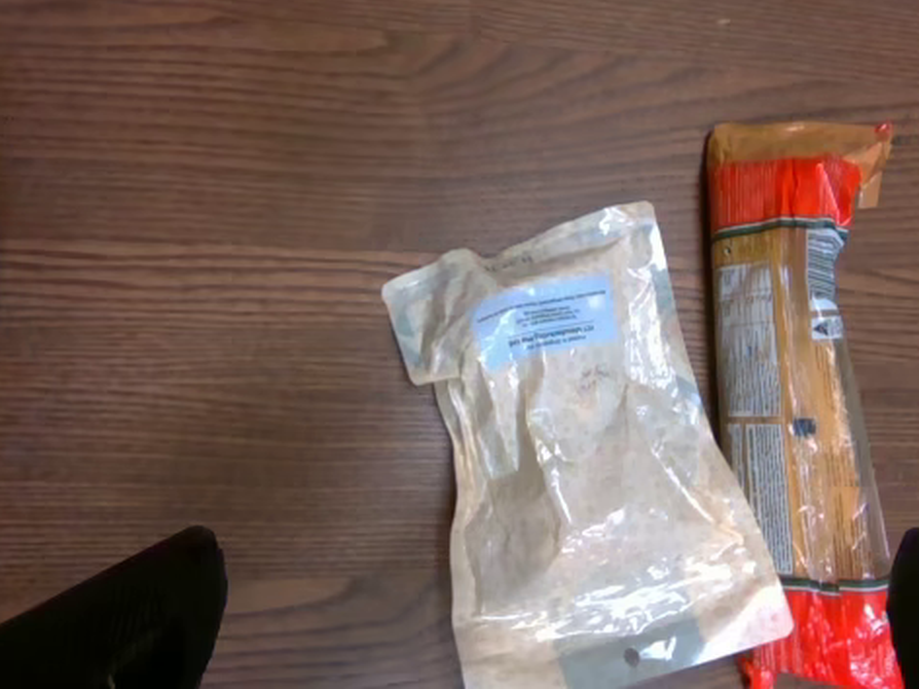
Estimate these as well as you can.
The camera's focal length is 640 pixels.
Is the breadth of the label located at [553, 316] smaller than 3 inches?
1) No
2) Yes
2
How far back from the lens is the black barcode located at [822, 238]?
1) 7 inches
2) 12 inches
2
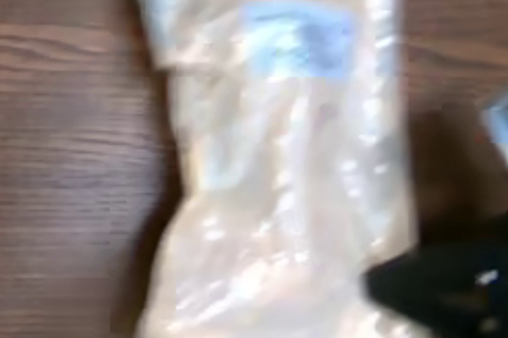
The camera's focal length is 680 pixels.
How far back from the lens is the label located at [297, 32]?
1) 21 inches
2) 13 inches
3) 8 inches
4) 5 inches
2
